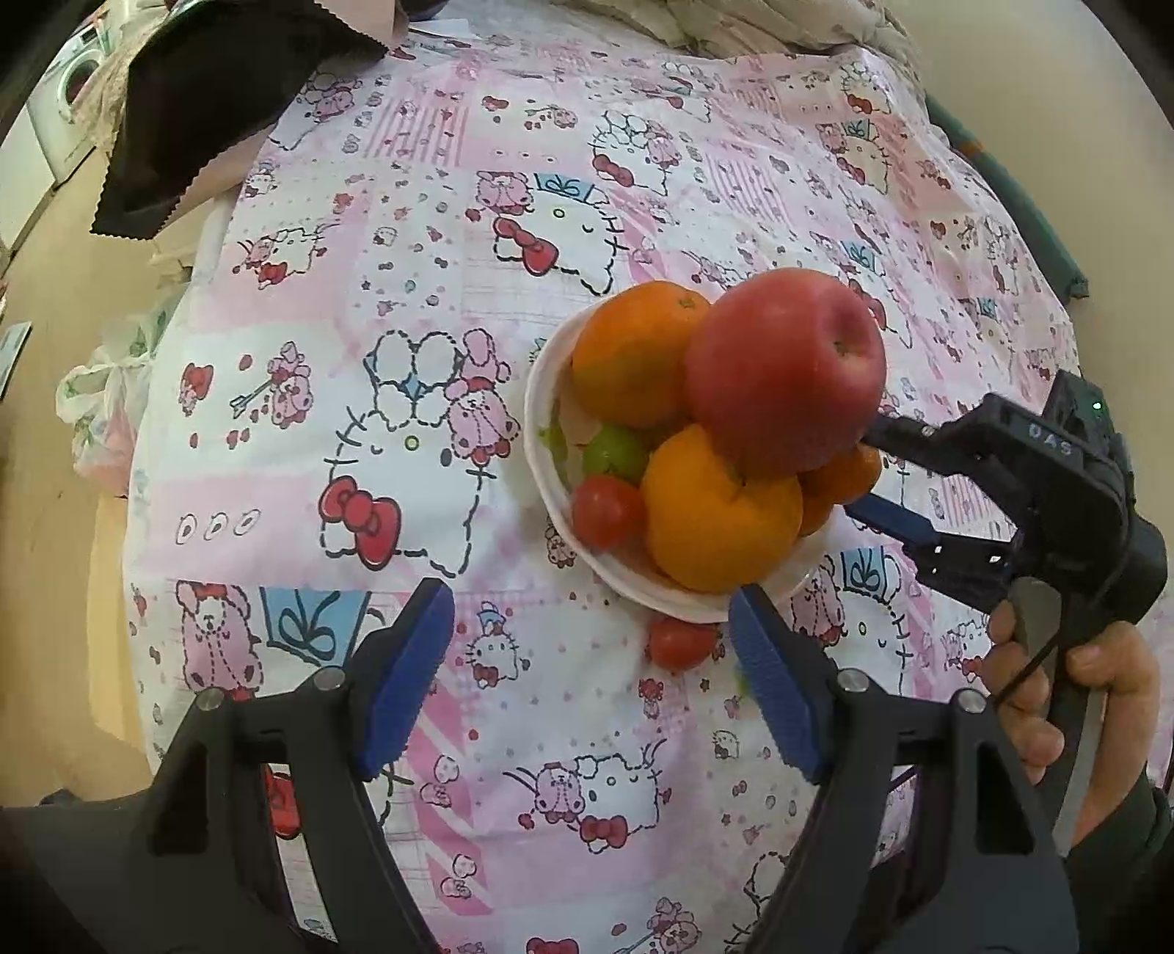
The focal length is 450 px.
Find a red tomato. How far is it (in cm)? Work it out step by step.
Pixel: (606, 511)
Edges: (608, 475), (608, 552)
Apparent size = 552 - 475 = 77 px
True size ≈ 3.4 cm
Distance from the camera = focal length · true size / apparent size = 450 · 3.4 / 77 = 19.9 cm
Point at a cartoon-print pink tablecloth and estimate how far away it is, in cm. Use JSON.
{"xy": [441, 221], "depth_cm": 26.3}
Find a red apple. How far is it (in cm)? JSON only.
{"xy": [786, 368], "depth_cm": 13.6}
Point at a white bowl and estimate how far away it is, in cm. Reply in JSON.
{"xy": [540, 441], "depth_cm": 21.5}
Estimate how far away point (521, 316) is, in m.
0.258
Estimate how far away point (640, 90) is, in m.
0.426
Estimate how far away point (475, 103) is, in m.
0.320
